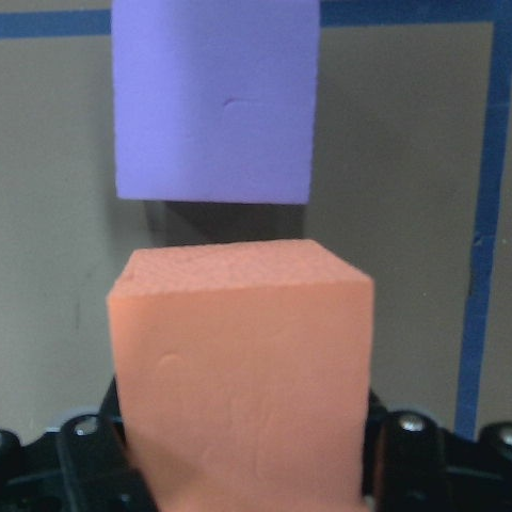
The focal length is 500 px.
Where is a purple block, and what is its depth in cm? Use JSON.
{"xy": [214, 75], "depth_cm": 14.5}
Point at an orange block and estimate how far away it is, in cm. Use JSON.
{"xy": [240, 340], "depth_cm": 11.4}
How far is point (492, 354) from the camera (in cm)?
22.9
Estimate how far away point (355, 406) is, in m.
0.115
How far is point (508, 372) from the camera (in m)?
0.230
